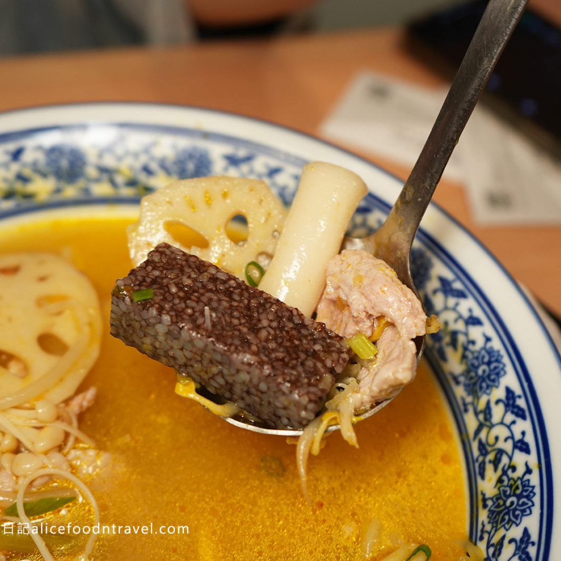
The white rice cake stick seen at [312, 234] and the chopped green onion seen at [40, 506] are 9.0 centimetres apart.
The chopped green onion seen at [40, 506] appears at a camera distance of 17.5 centimetres.
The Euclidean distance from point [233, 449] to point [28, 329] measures 6.2 centimetres.
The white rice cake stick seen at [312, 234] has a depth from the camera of 18.4 centimetres.
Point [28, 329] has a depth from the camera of 19.8 centimetres.
